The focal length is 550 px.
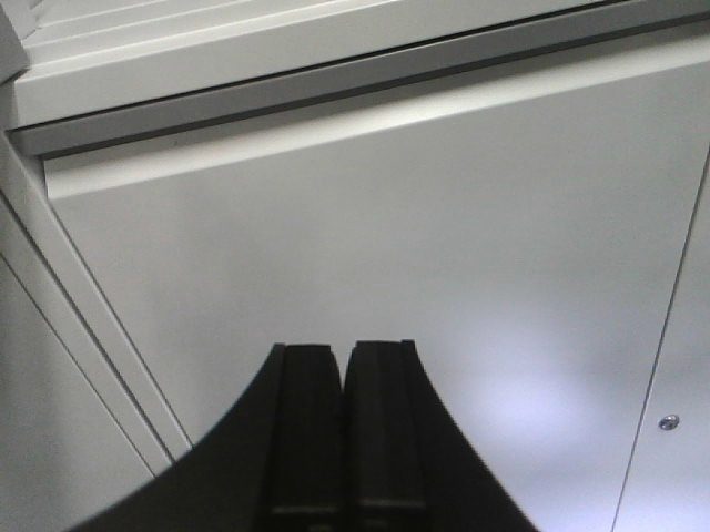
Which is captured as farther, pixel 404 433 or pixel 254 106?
pixel 254 106

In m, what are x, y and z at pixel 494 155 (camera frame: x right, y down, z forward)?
(0.090, -0.051, 0.327)

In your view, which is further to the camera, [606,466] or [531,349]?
[606,466]

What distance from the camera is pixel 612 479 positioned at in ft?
1.88

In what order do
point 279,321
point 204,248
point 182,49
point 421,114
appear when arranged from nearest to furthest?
point 182,49 < point 421,114 < point 204,248 < point 279,321

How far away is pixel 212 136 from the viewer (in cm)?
31.3

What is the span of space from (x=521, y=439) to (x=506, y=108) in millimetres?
339

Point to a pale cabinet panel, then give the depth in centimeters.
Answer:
(444, 222), 35.3 centimeters

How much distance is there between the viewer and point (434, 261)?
14.64 inches

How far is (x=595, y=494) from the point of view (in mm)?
588

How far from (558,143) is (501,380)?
21.8cm

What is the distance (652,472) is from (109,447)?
1.751ft

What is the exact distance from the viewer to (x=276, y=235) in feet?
1.14

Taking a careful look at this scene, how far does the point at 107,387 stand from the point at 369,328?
0.20 m

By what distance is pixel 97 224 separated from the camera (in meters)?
0.33

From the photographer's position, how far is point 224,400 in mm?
439

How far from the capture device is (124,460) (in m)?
0.47

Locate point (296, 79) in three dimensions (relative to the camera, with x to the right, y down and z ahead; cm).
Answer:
(-2.4, -8.6, 29.0)
